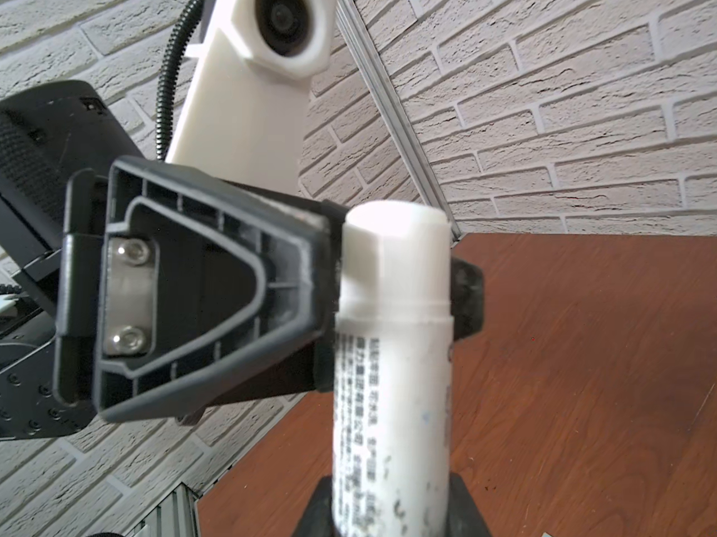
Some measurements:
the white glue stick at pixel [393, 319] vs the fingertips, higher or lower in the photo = higher
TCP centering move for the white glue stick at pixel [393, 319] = right: 0.002 m; up: 0.051 m
